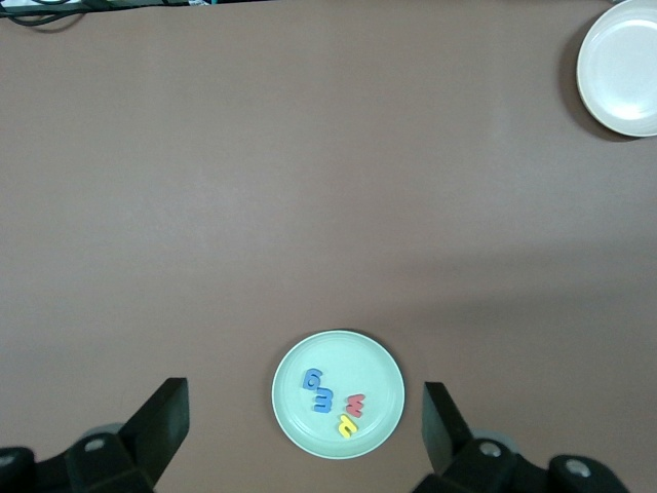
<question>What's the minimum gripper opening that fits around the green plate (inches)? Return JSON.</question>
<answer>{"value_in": 7.8}</answer>
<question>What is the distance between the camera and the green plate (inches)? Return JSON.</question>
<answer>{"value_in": 24.3}</answer>
